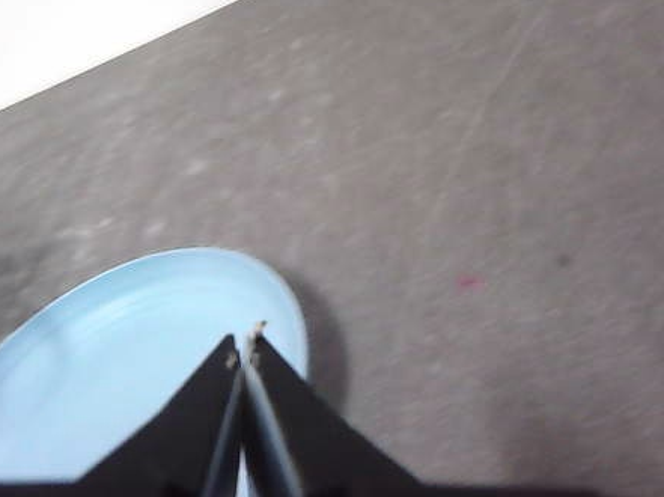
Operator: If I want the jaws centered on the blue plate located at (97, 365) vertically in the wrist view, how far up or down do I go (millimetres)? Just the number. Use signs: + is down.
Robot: +126
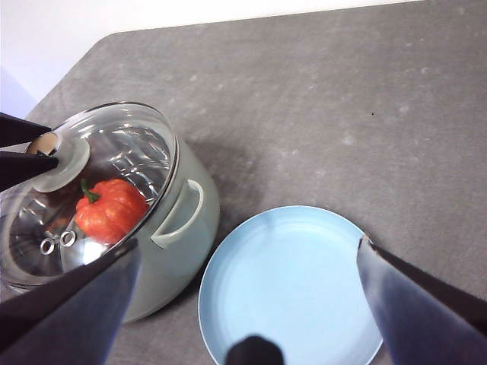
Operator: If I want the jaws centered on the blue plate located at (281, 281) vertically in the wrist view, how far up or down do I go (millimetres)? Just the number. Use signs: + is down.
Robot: +173
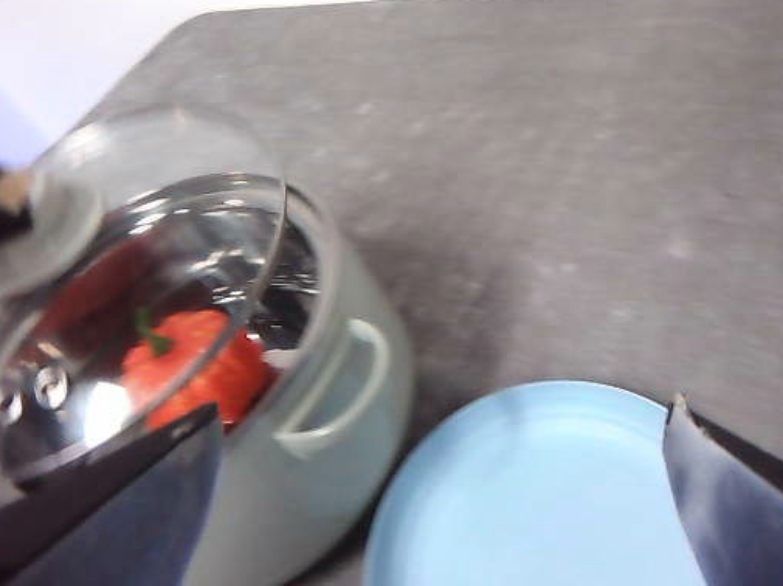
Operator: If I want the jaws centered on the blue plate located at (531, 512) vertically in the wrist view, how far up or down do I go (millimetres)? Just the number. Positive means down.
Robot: +187
